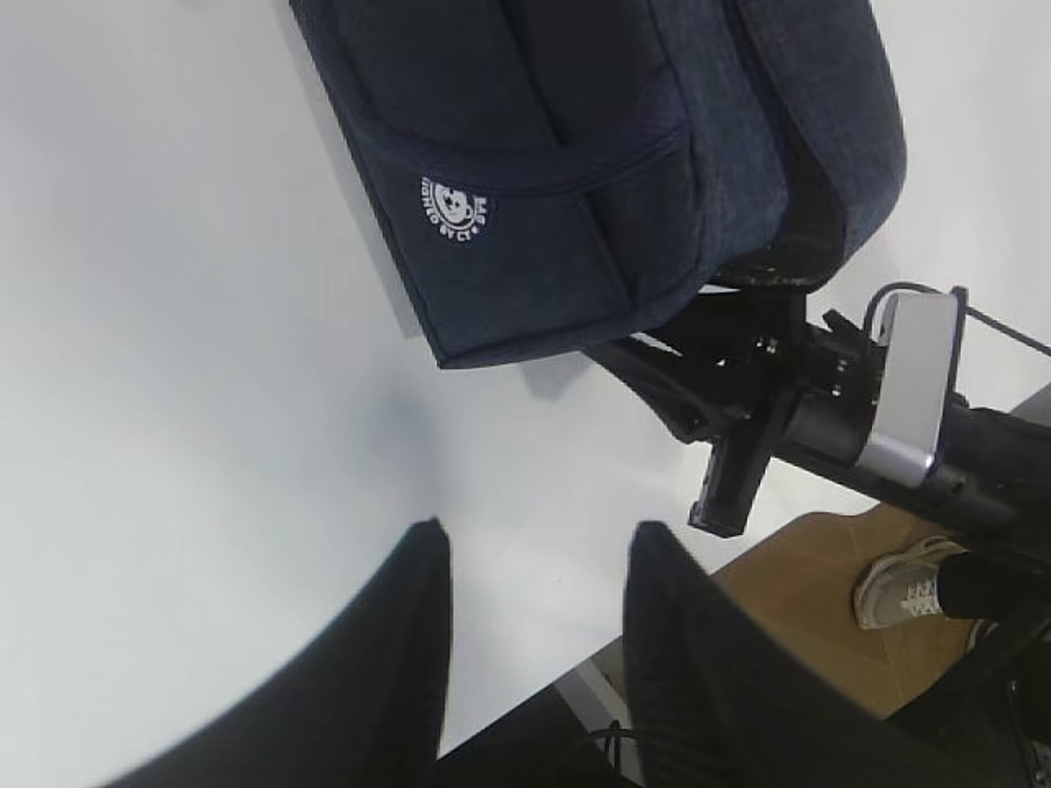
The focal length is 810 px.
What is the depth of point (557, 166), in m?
0.261
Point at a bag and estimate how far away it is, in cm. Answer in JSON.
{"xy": [575, 163], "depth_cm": 25.8}
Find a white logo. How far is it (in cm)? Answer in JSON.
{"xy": [457, 214], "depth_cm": 31.8}
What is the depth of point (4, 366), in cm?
31.9
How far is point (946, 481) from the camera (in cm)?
29.6
